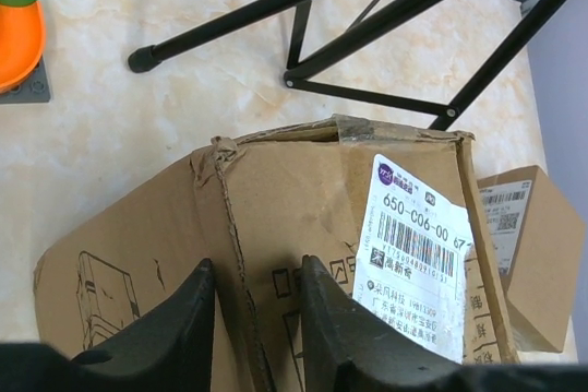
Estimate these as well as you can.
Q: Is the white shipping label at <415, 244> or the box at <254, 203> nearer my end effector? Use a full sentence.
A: Of the white shipping label at <415, 244> and the box at <254, 203>, the one closer to the gripper's fingertips is the box.
